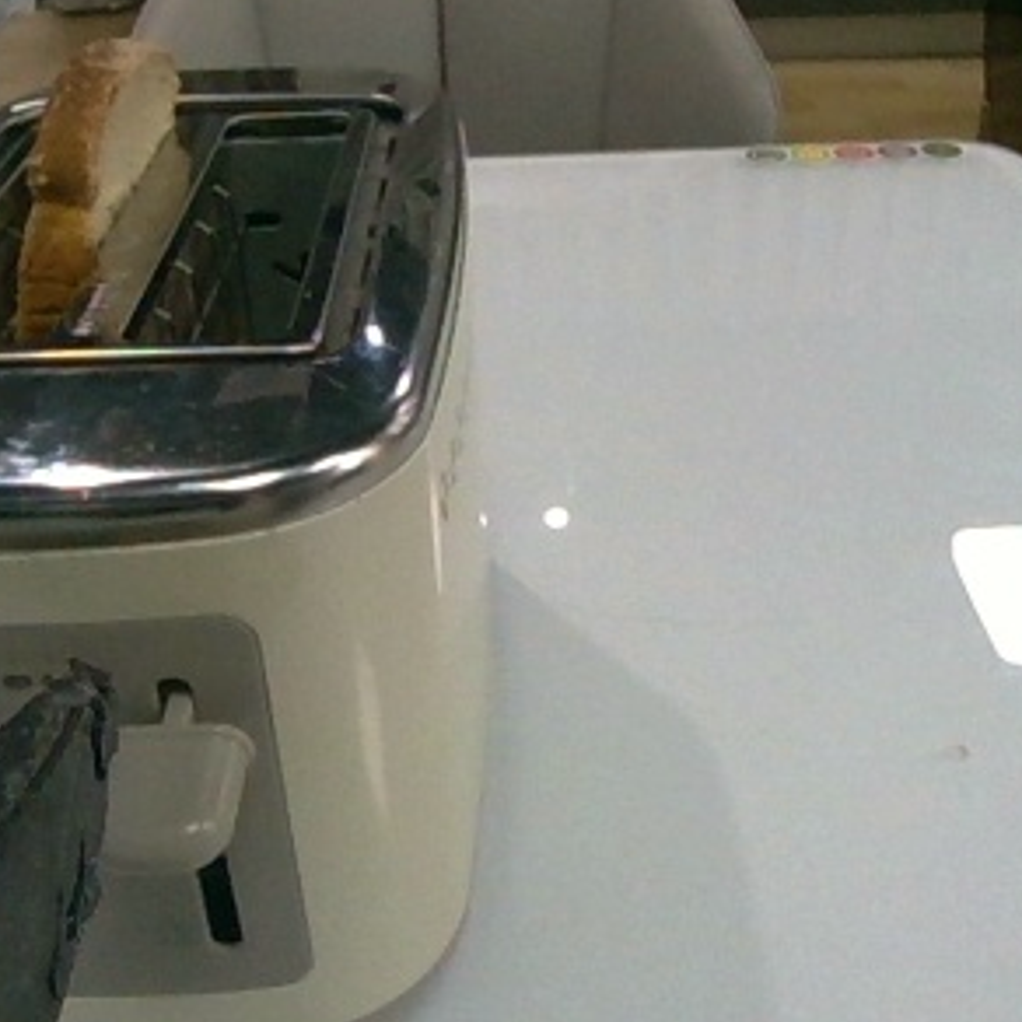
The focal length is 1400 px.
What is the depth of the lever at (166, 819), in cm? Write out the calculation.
Actual size ~ 3.0 cm
Edge pixels: (153, 876), (192, 719)
Apparent size = sqrt((192 - 153)**2 + (876 - 719)**2) = 162 px
Depth = focal length * actual size / apparent size = 1400 * 3.0 / 162 = 25.9 cm
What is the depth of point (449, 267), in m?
0.336
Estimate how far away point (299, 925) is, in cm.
30.6
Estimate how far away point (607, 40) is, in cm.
104.0
